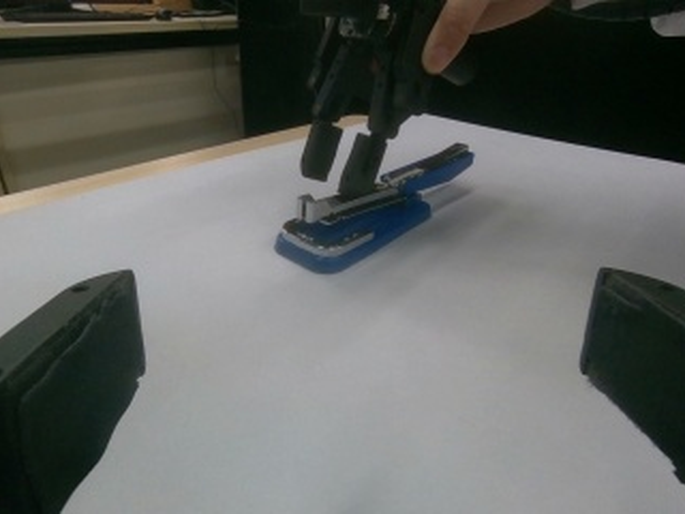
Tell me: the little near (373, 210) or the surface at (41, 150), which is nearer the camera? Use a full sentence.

In the depth comparison of the little near (373, 210) and the surface at (41, 150), the closer one is the little near (373, 210).

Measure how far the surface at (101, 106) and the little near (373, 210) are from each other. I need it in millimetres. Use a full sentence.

The distance from the surface at (101, 106) to the little near (373, 210) is 1422 mm.

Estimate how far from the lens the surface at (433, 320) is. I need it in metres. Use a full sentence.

The surface at (433, 320) lies at roughly 0.268 m from the camera.

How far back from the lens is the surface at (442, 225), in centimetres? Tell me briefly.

The surface at (442, 225) is at a depth of 37.8 cm.

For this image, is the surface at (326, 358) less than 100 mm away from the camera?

no

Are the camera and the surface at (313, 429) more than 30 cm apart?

no

